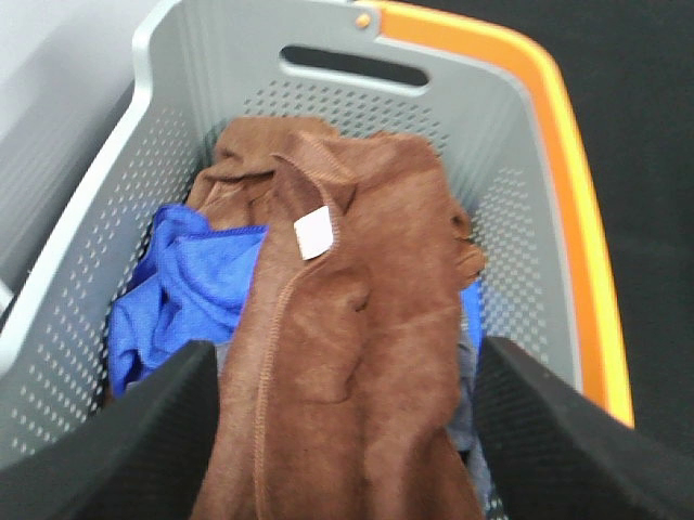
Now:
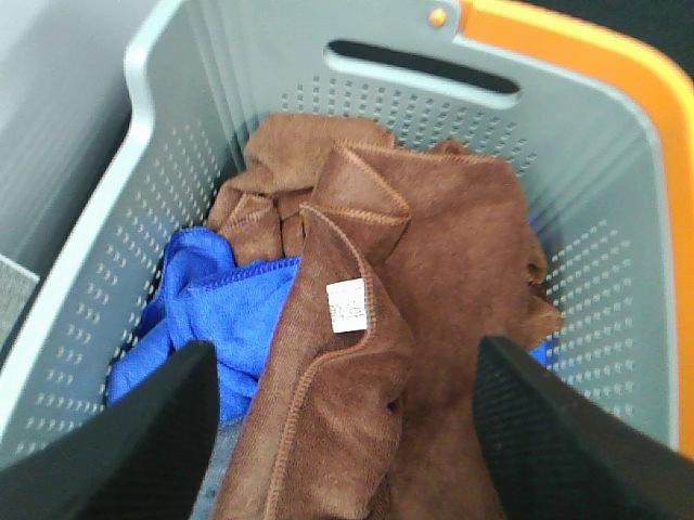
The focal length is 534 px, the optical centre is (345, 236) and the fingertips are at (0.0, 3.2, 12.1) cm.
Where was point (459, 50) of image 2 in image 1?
[380, 48]
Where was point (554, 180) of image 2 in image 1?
[465, 155]
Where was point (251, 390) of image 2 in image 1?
[235, 320]
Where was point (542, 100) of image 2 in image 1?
[445, 84]
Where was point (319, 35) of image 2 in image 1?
[275, 42]
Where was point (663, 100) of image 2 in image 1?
[526, 66]
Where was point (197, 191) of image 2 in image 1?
[177, 177]
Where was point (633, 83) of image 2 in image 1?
[505, 58]
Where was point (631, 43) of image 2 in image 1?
[499, 29]
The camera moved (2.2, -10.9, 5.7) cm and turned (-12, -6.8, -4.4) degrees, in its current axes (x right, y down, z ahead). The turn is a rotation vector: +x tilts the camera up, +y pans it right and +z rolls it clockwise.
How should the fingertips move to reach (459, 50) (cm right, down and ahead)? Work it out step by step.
Match in image 1: (380, 48)
Lens distortion: small
With the camera's turn undone = (380, 48) rotated by (12, 6.8, 4.4) degrees = (473, -88)
Disparity in y = -88 − 50 = -138 px
Pixels from centre = -88 − 236 = -324 px
Depth = (focal length × move down − pixels from centre × move ahead) ÷ disparity = (534 × (-10.9) − (-324) × 5.7) ÷ (-138) = (-5820.6 − (-1846.8)) ÷ (-138) = -3973.8 ÷ (-138) = 28.8 cm
Right of the camera = (x − centre x) × depth ÷ focal length = (459 − 345) × 28.8 ÷ 534 = 6.1 cm
Down from the camera = (y − centre y) × depth ÷ focal length = (50 − 236) × 28.8 ÷ 534 = -10.0 cm
Offset = (right, down, depth) − fingertips = (6.1, -10.0, 28.8) − (0.0, 3.2, 12.1) = (6.1, -13.2, 16.7) cm
Between the fingers? no
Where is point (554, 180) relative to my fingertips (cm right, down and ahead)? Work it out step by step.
Match in image 1: (465, 155)
Lens distortion: small
With the camera's turn undone = (465, 155) rotated by (12, 6.8, 4.4) degrees = (554, 43)
Disparity in y = 43 − 180 = -137 px
Pixels from centre = 43 − 236 = -193 px
Depth = (focal length × move down − pixels from centre × move ahead) ÷ disparity = (534 × (-10.9) − (-193) × 5.7) ÷ (-137) = (-5820.6 − (-1100.1)) ÷ (-137) = -4720.5 ÷ (-137) = 34.5 cm
Right of the camera = (x − centre x) × depth ÷ focal length = (554 − 345) × 34.5 ÷ 534 = 13.5 cm
Down from the camera = (y − centre y) × depth ÷ focal length = (180 − 236) × 34.5 ÷ 534 = -3.6 cm
Offset = (right, down, depth) − fingertips = (13.5, -3.6, 34.5) − (0.0, 3.2, 12.1) = (13.5, -6.8, 22.4) cm
Between the fingers? no
